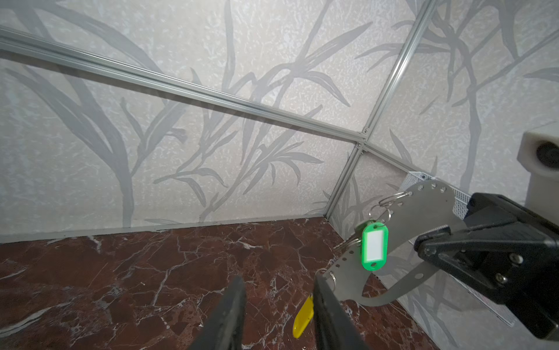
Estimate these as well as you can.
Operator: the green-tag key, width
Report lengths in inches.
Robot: 0.9 inches.
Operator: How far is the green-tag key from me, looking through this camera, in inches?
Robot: 6.7 inches.
